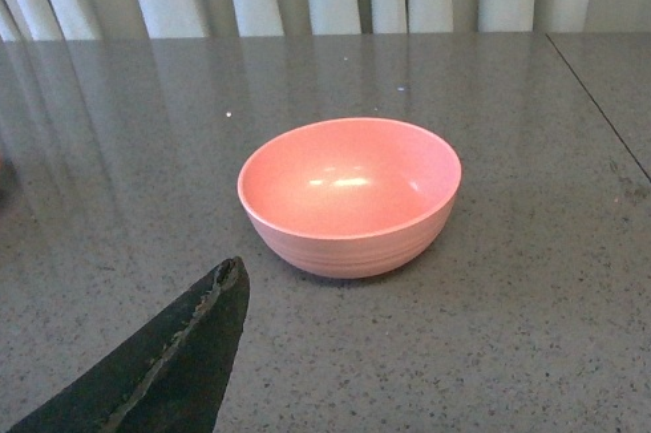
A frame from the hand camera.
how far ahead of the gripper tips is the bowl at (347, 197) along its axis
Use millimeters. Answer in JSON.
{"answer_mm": 237}
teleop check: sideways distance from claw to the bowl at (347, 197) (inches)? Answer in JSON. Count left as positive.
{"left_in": 1.9}
